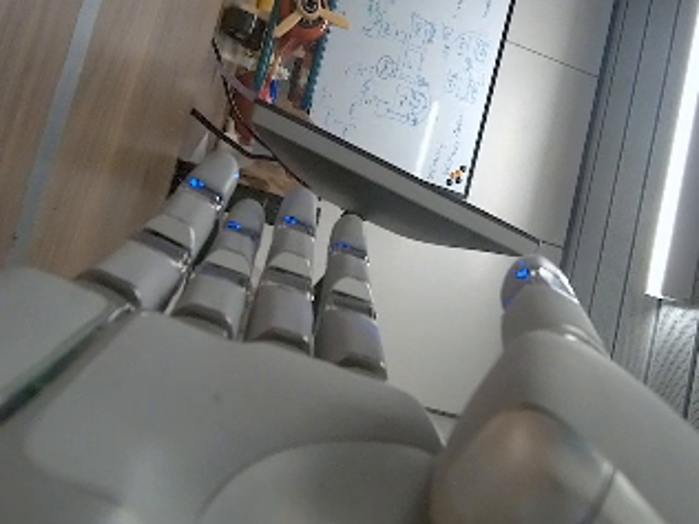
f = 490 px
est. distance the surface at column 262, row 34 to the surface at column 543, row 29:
2.10 m
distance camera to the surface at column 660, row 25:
2.07 m
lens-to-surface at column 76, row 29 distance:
0.24 m
